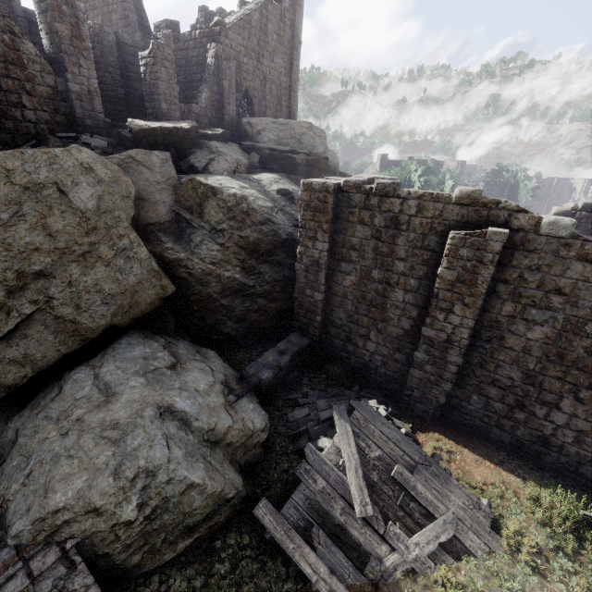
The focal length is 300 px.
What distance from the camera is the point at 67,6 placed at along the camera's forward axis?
12039 millimetres

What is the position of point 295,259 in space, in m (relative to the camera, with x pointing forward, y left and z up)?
(13.07, 0.02, 1.61)

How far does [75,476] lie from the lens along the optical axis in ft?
19.4

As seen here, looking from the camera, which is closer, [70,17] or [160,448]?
[160,448]

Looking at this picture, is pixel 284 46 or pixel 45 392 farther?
pixel 284 46

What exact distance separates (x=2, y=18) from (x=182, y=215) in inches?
359

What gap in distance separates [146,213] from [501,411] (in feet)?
47.4

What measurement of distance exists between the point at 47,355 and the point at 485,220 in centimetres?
1300

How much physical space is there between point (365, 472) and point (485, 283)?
19.4 ft

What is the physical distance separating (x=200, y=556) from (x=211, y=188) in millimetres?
11653

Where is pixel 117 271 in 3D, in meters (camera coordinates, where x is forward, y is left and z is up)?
(10.09, 6.10, 0.84)

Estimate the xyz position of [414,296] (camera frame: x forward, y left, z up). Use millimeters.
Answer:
(9734, -3909, -15)

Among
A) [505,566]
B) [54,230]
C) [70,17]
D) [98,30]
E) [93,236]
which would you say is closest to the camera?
[505,566]

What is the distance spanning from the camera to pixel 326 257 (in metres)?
10.8

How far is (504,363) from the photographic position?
8891mm

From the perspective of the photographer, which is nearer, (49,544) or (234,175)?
(49,544)

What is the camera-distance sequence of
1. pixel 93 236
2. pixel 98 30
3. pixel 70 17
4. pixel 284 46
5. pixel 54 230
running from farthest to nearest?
pixel 284 46 > pixel 98 30 > pixel 70 17 > pixel 93 236 > pixel 54 230

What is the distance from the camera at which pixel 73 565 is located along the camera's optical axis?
509 cm

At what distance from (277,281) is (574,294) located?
9530 millimetres

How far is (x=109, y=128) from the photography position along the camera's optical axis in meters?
14.8

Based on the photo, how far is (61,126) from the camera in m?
13.1

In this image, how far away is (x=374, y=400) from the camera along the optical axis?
395 inches

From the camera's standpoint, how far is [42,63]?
12023 millimetres
